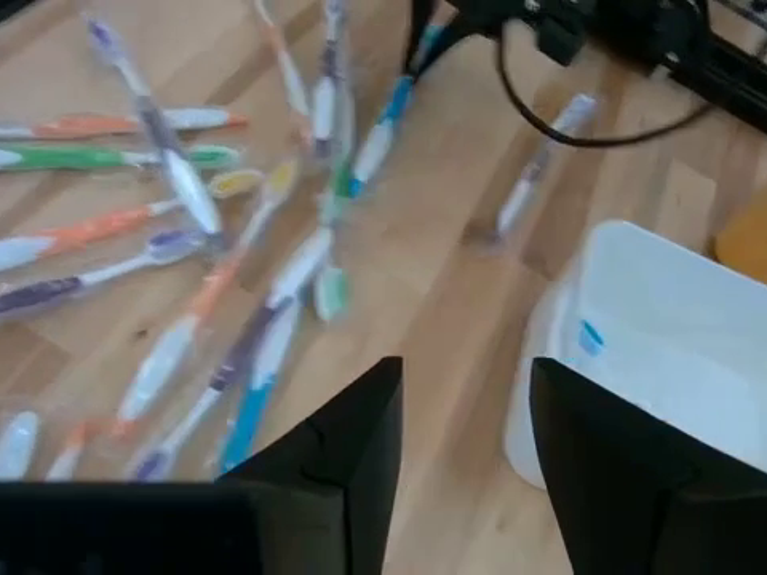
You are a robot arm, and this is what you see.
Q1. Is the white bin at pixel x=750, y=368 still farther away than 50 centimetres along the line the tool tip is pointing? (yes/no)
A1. no

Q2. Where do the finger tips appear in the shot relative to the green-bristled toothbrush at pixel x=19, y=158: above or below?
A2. In the shot, the finger tips are below the green-bristled toothbrush at pixel x=19, y=158.

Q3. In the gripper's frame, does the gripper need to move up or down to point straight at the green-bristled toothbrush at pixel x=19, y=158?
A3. It's up in the gripper's frame.

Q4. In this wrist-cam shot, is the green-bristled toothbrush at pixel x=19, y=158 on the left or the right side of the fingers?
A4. My answer: left.

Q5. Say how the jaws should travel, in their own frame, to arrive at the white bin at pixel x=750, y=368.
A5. Move 21.2 centimetres to the right, 11.5 centimetres down and 21.1 centimetres forward.

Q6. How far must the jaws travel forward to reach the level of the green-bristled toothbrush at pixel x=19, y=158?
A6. 19.5 centimetres along the approach axis.

